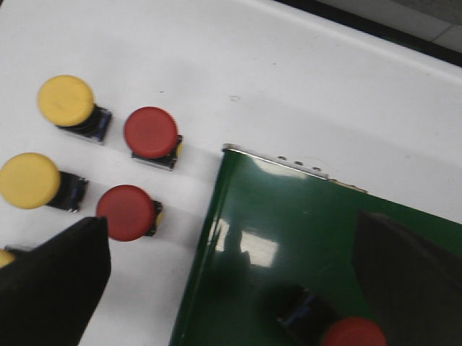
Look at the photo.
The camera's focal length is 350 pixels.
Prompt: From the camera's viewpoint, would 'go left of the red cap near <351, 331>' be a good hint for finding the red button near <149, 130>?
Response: Yes.

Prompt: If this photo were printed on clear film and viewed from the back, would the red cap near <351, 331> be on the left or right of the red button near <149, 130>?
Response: Left.

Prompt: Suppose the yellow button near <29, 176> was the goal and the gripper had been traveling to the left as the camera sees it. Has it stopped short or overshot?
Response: Stopped short.

